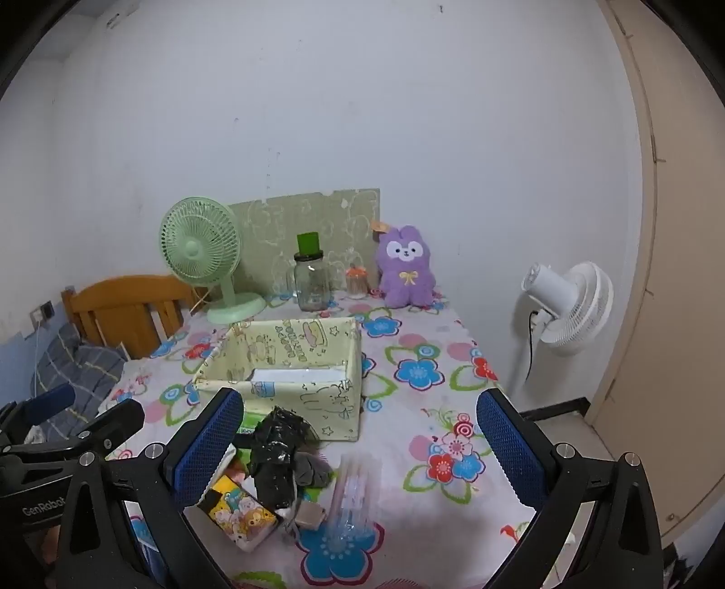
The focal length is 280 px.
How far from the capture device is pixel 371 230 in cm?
73.5

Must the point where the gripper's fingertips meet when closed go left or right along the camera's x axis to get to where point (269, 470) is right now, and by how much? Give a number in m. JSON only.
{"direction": "left", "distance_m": 0.085}

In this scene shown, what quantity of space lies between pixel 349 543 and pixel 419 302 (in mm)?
535

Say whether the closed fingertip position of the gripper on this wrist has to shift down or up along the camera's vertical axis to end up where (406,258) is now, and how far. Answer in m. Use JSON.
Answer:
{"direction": "up", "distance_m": 0.159}

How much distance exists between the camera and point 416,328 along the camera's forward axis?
22.21 inches

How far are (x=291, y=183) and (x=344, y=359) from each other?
512 millimetres

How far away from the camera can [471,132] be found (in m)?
0.609

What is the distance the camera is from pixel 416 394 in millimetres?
386

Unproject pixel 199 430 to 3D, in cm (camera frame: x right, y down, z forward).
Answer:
(-5.2, 3.9, 7.3)

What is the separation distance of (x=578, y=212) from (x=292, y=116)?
3.054 ft

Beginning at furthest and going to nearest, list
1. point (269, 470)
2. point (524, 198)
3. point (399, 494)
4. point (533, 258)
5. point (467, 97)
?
point (533, 258)
point (524, 198)
point (467, 97)
point (399, 494)
point (269, 470)

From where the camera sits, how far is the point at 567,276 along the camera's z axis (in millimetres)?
656

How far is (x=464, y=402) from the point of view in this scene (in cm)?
35.9

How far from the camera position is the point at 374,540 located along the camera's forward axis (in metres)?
0.194

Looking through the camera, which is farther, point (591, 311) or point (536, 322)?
point (536, 322)

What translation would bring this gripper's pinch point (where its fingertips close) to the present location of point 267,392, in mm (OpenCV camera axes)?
(-101, 51, 149)

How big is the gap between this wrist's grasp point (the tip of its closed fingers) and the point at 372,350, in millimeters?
376

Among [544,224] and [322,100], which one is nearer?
[322,100]

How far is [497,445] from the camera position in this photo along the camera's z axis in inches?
3.33

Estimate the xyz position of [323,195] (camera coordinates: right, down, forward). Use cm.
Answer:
(-9.7, -30.5, 69.5)

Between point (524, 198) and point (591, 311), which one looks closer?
point (591, 311)

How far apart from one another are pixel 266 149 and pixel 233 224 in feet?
0.889

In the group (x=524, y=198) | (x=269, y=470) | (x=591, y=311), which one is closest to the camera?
(x=269, y=470)

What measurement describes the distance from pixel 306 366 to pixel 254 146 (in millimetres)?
608

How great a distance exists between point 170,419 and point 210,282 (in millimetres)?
343

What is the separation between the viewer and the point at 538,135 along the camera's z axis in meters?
0.589

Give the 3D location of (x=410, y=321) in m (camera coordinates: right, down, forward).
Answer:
(0.108, 0.024, 0.594)
